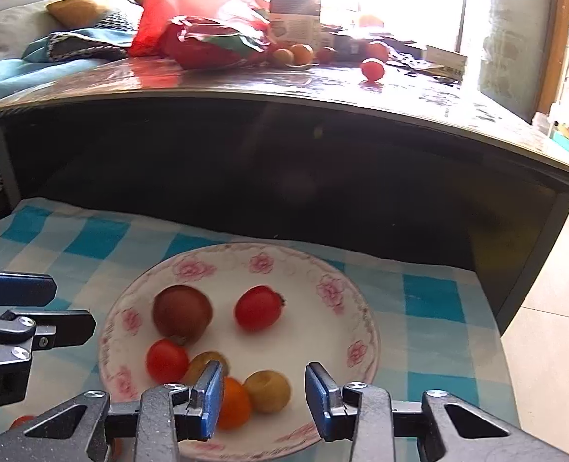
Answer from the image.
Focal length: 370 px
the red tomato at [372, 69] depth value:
0.390 m
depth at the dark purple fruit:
0.227 m
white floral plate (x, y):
[340, 324]
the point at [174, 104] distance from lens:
0.293 m
